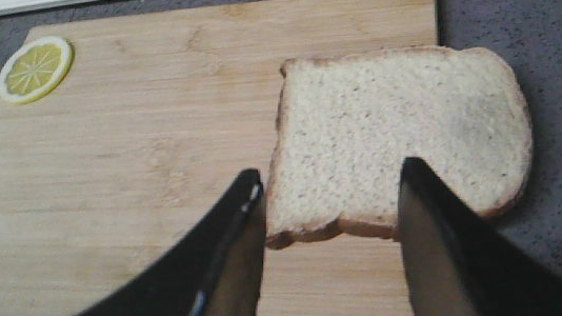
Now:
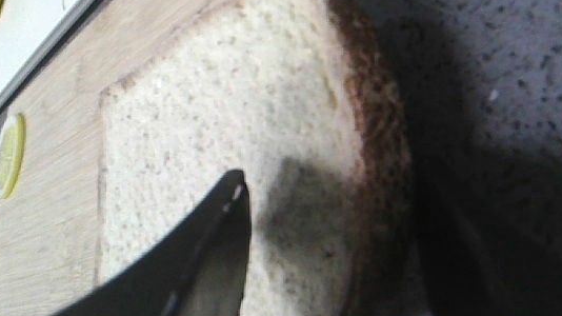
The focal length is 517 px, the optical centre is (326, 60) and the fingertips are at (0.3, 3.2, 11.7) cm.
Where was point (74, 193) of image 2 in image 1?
[175, 119]
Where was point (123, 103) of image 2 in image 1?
[313, 73]
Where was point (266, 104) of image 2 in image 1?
[466, 105]
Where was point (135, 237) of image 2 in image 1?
[327, 151]
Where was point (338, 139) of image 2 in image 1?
[516, 129]
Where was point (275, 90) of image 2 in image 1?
[473, 100]
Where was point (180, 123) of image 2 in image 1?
[385, 98]
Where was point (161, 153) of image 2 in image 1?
[362, 109]
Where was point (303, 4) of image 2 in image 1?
[496, 68]
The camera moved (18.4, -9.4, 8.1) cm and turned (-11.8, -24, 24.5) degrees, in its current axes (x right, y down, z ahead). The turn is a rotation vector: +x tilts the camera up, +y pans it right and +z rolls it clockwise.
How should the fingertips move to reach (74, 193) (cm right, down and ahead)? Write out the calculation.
Match in image 1: (175, 119)
Lens distortion: small
Corrected for the turn = (175, 119) rotated by (11.8, 24, -24.5) degrees = (405, 24)
Shift in x = 405 − 74 = 331 px
Pixels from centre = 405 − 326 = 79 px
Depth = (focal length × move right − pixels from centre × move ahead) / shift = (517 × 18.4 − 79 × 8.1) / 331 = (9512.8 − 639.9) / 331 = 8872.9 / 331 = 26.8 cm
Right of the camera ≈ -12.9 cm
Down from the camera ≈ 6.8 cm
Offset = (right, down, depth) − fingertips = (-12.9, 6.8, 26.8) − (0.3, 3.2, 11.7) = (-13.2, 3.6, 15.1) cm
Between the fingers? no
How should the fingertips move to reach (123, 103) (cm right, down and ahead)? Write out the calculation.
Match in image 1: (313, 73)
Lens distortion: small
Corrected for the turn = (313, 73) rotated by (11.8, 24, -24.5) degrees = (519, -81)
Shift in x = 519 − 123 = 396 px
Pixels from centre = 519 − 326 = 193 px
Depth = (focal length × move right − pixels from centre × move ahead) / shift = (517 × 18.4 − 193 × 8.1) / 396 = (9512.8 − 1563.3) / 396 = 7949.5 / 396 = 20.1 cm
Right of the camera = (x − centre x) × depth / focal length = (123 − 326) × 20.1 / 517 = -7.9 cm
Down from the camera = (y − centre y) × depth / focal length = (103 − 60) × 20.1 / 517 = 1.7 cm
Offset = (right, down, depth) − fingertips = (-7.9, 1.7, 20.1) − (0.3, 3.2, 11.7) = (-8.2, -1.5, 8.4) cm
Between the fingers? no
